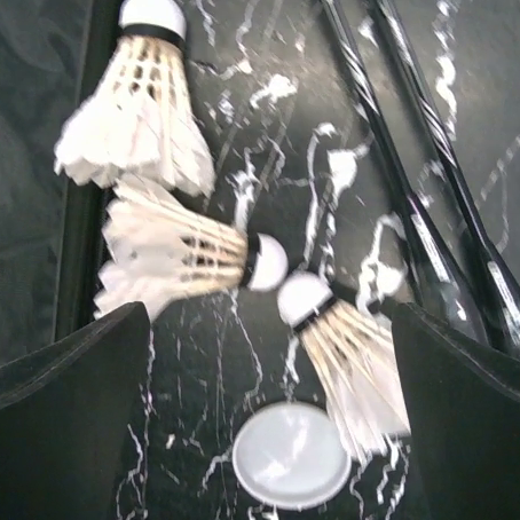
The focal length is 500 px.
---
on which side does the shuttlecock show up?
right
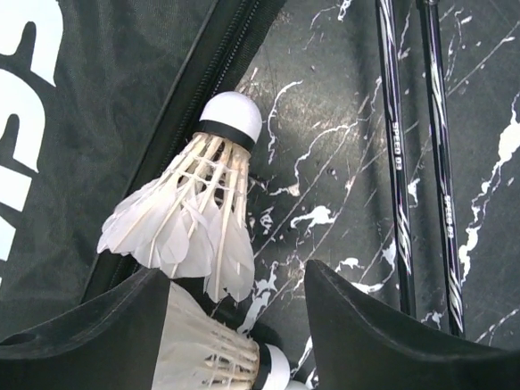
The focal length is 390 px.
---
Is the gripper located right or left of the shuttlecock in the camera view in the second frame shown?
right
